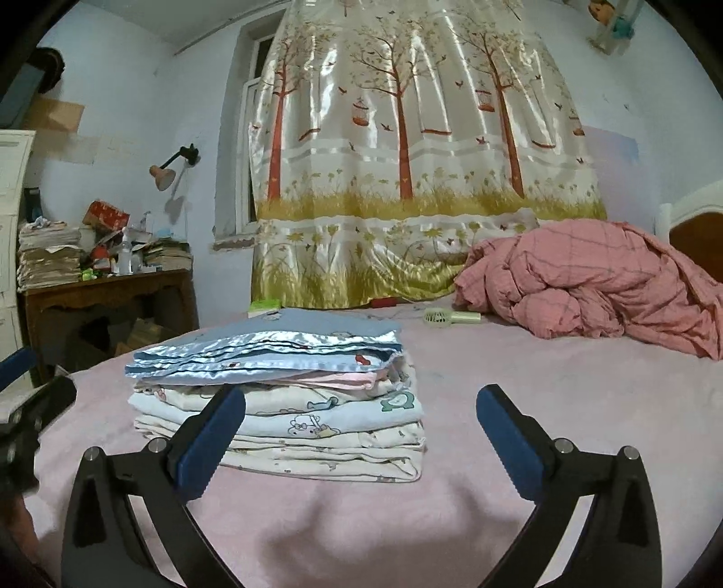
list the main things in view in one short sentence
There's a gripper, a stack of folded cloths, a bed, a pink quilt, a patterned curtain, a wall lamp and a cluttered wooden desk.
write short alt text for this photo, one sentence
A two-jawed gripper faces a neat pile of folded fabric in a cluttered bedroom.
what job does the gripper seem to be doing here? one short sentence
It seems to be folding or stacking cloths on a bed.
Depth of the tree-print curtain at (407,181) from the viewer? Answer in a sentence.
The distance between the lens and the tree-print curtain at (407,181) is 94.2 centimeters.
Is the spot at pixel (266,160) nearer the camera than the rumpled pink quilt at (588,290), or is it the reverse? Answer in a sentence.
In the depth comparison of the spot at pixel (266,160) and the rumpled pink quilt at (588,290), the closer one is the rumpled pink quilt at (588,290).
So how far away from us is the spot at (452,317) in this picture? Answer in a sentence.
From where the picture was taken, the spot at (452,317) is about 75.0 centimeters away.
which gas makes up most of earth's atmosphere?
nitrogen
